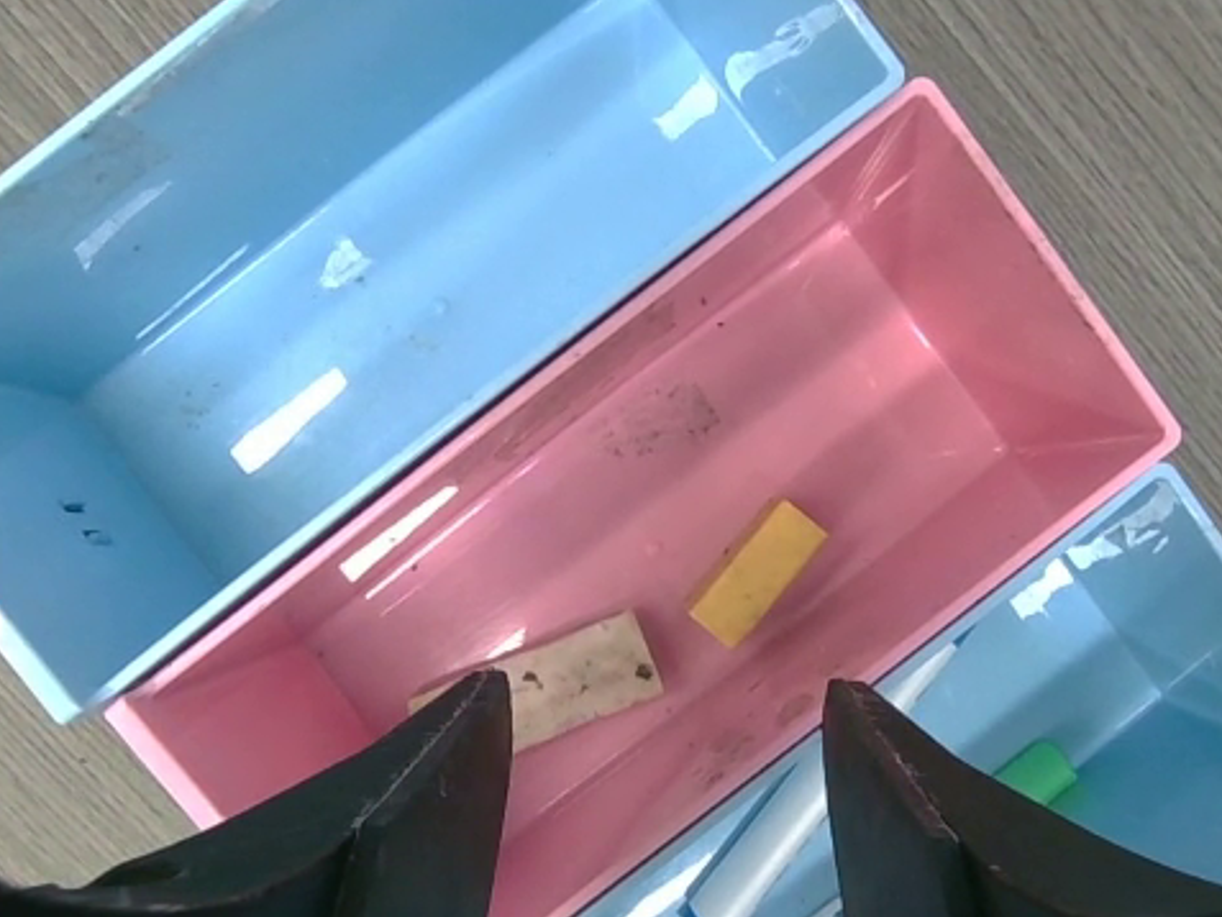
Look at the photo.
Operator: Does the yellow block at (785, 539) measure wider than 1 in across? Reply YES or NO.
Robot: NO
